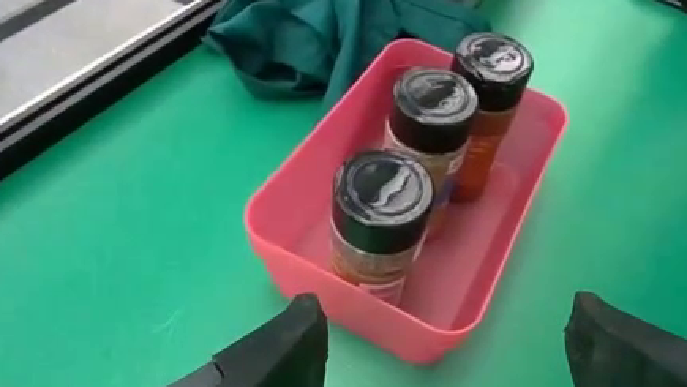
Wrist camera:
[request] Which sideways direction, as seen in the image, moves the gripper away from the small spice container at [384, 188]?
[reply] right
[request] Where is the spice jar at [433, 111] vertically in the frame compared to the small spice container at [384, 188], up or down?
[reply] up
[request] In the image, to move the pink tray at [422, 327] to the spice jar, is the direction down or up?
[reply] up
